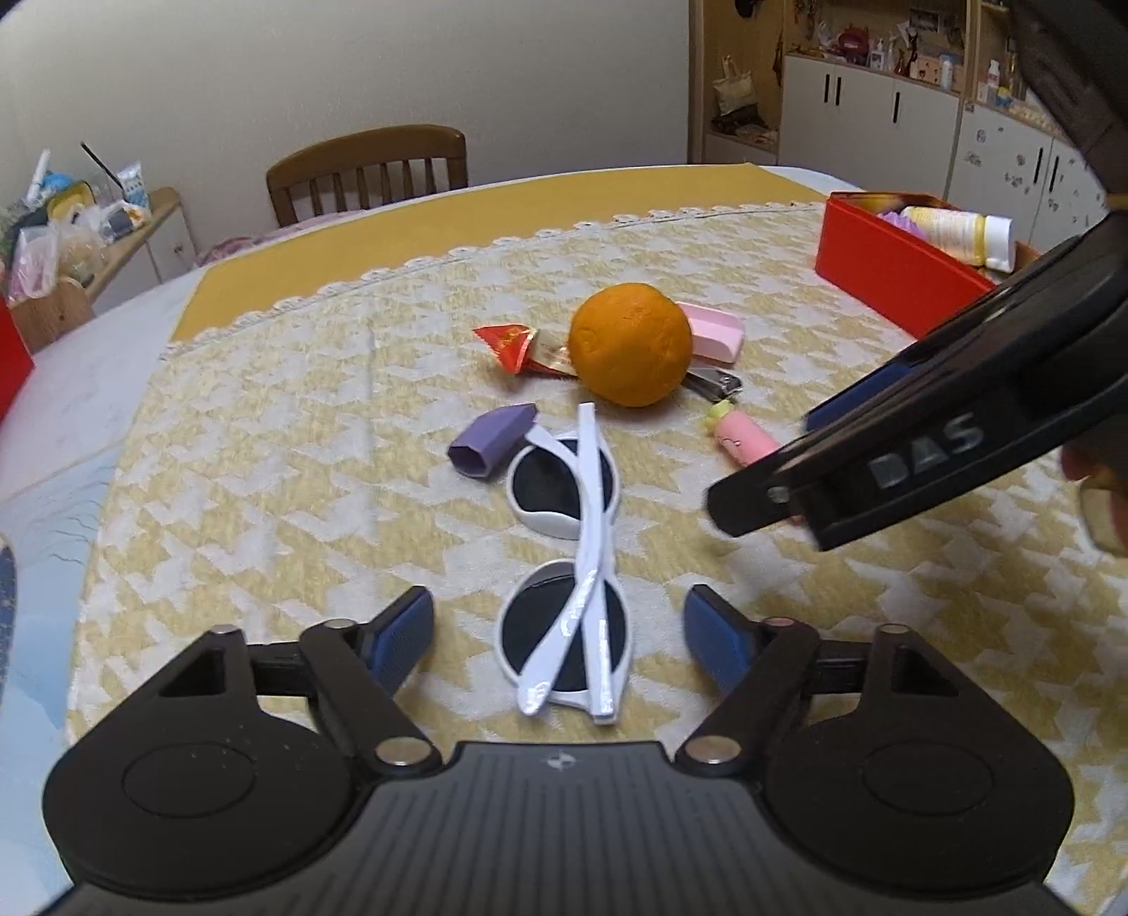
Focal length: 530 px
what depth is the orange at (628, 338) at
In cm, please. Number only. 20.2
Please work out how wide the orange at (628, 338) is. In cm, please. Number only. 5.1
